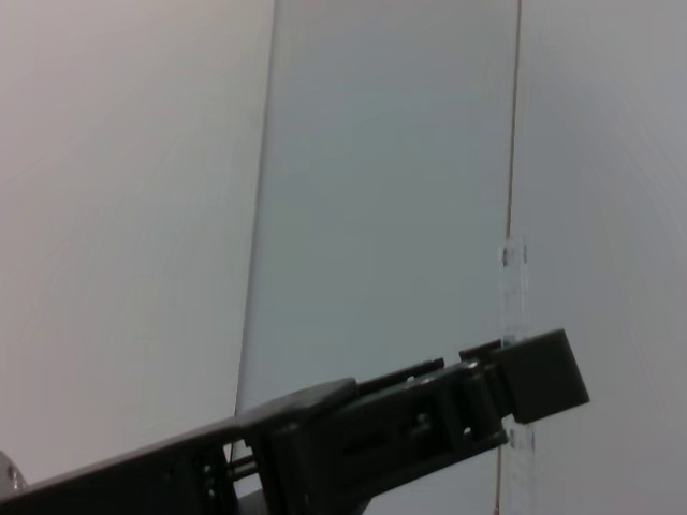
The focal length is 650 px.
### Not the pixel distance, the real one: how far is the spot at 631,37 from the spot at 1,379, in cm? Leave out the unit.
60.6

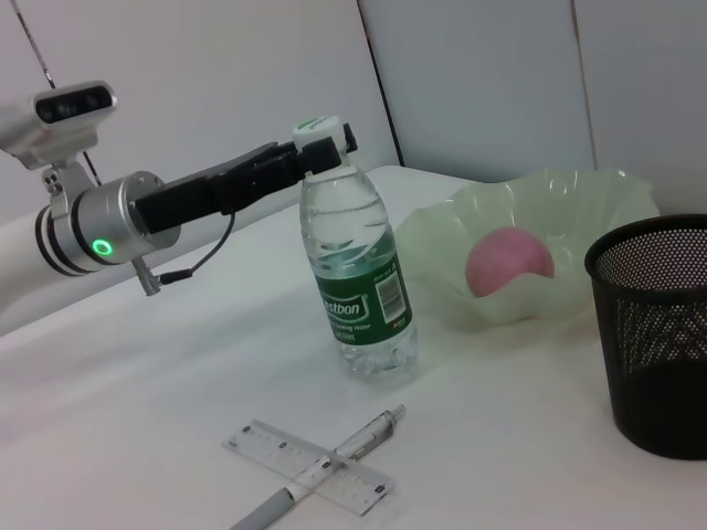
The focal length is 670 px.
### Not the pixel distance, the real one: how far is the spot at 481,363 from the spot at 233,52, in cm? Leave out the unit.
55.0

